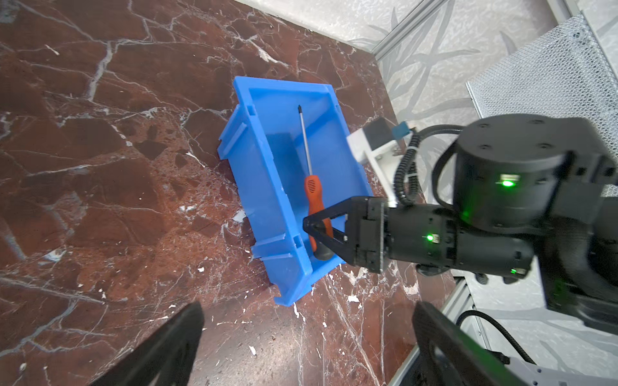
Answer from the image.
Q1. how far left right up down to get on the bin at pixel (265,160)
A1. Go 4.1 cm to the left and 1.5 cm up.

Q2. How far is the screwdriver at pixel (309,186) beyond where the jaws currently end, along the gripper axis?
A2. Looks like 19.3 cm.

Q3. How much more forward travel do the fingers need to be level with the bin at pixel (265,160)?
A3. Something like 14.8 cm.

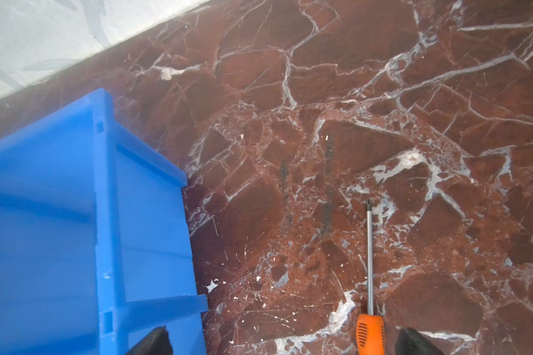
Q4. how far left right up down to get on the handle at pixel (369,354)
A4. Go 7.2 cm to the right and 9.1 cm down.

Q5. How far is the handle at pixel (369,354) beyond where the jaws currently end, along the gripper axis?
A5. Looks like 5.0 cm.

